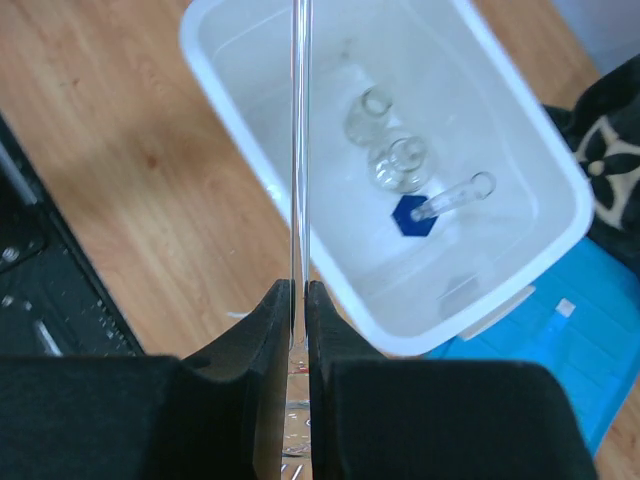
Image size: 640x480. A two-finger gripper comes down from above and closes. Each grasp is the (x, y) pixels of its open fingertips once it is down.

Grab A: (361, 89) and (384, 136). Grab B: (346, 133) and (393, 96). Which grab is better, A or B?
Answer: A

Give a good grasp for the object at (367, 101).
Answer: [[347, 91], [391, 134]]

